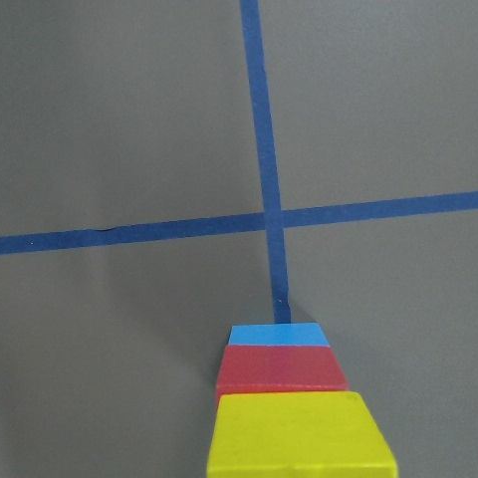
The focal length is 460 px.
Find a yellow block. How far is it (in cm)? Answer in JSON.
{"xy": [299, 433], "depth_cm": 15.4}
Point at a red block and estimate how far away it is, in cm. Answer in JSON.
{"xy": [252, 368], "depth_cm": 20.3}
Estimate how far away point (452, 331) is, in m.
0.272
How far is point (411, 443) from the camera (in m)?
0.277
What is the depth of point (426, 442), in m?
0.277
